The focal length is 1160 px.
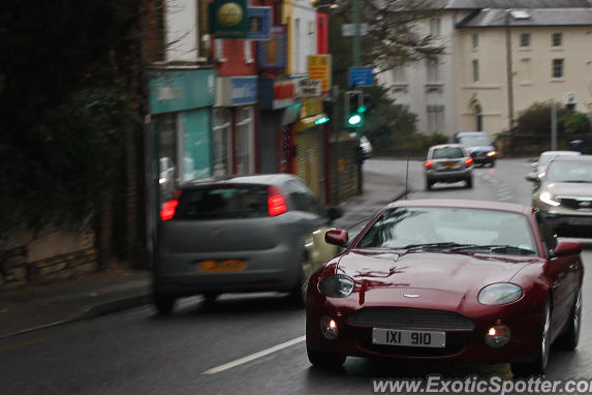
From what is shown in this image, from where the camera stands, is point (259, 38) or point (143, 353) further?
point (259, 38)

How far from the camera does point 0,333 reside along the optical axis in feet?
39.0

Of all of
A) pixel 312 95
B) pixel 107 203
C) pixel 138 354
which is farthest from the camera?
pixel 312 95

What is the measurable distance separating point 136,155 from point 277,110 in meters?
14.5

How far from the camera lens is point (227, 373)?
30.5 feet

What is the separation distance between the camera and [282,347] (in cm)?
1062

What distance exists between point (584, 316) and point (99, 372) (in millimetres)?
5933

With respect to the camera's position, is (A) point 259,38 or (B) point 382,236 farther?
(A) point 259,38

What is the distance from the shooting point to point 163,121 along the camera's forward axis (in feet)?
76.6

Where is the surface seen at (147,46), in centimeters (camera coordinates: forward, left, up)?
(2102, 271, 276)

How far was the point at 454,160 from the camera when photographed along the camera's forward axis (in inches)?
1794

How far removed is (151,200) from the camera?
19.9 meters

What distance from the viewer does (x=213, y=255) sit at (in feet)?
43.7

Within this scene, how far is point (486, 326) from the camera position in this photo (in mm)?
8377

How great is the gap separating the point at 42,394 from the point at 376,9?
37.6 m

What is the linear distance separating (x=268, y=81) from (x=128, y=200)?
13.3 m

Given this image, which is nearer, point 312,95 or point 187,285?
point 187,285

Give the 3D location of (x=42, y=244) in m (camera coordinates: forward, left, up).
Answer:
(16.53, 3.63, -0.67)

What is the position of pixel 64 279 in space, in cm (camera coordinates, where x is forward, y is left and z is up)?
(1711, 343, -122)

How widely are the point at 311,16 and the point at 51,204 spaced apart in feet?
80.7

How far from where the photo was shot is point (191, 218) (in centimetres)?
1351

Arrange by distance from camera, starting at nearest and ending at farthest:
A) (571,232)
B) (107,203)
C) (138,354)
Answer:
(138,354)
(107,203)
(571,232)

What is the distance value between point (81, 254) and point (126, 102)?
2.45m
